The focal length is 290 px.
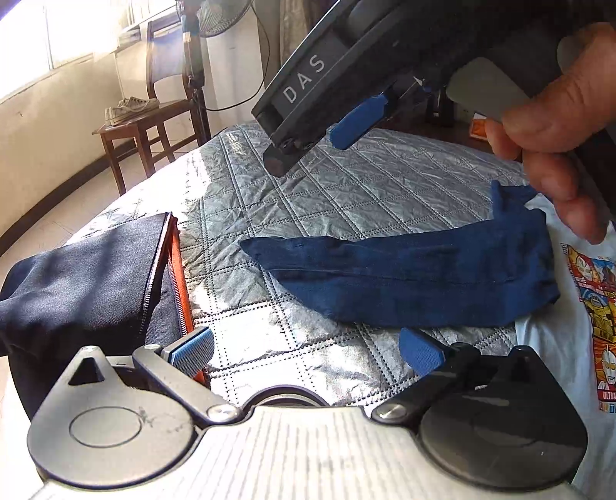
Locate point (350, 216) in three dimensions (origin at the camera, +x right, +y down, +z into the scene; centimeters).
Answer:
(4.8, -4.8, 30.7)

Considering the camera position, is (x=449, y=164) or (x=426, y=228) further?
(x=449, y=164)

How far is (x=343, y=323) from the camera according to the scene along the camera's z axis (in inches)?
8.21

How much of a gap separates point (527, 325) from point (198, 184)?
0.442 metres

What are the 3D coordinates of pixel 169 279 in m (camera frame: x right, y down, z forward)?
(-0.118, 0.017, 0.228)

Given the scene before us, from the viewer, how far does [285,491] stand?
0.123ft

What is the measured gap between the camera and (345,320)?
20.7cm

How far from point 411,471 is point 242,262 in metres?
0.241

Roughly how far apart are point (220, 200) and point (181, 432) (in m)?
0.330

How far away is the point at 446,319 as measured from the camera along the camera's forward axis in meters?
0.195

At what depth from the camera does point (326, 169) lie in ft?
1.304

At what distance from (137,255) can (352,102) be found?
0.743 ft

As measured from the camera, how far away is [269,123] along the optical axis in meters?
0.118

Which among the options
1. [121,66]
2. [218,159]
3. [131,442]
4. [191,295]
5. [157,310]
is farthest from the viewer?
[121,66]

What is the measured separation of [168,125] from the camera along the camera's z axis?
1406mm

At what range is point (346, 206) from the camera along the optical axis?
12.62 inches

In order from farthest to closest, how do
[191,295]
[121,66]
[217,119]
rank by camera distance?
1. [121,66]
2. [217,119]
3. [191,295]

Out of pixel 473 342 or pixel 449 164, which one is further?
pixel 449 164

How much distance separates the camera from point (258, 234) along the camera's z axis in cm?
29.3

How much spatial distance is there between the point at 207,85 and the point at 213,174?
0.950m

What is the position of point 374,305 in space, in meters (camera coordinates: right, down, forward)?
(0.051, 0.034, 0.211)

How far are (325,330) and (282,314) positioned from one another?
0.120 ft

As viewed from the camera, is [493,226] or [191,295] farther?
[493,226]
